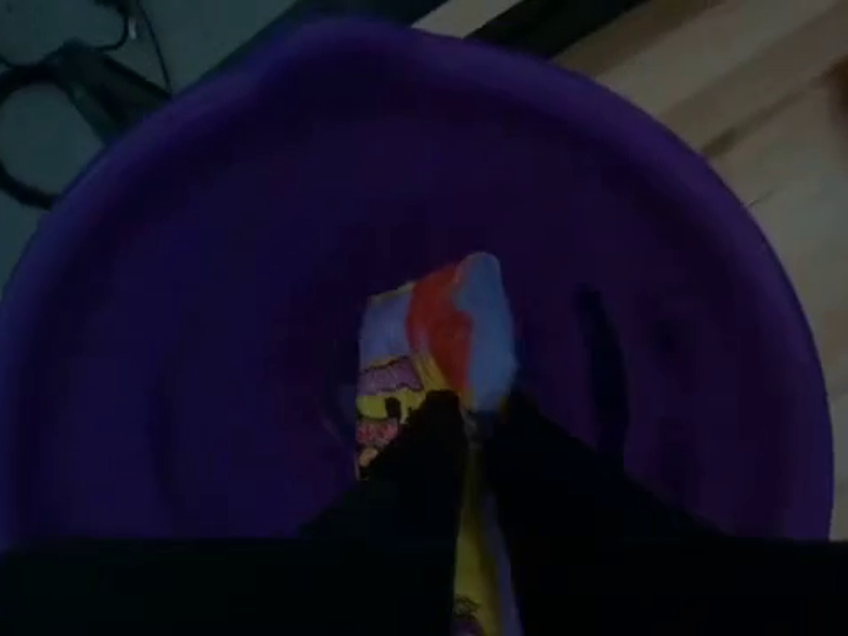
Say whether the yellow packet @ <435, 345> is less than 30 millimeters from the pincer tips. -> yes
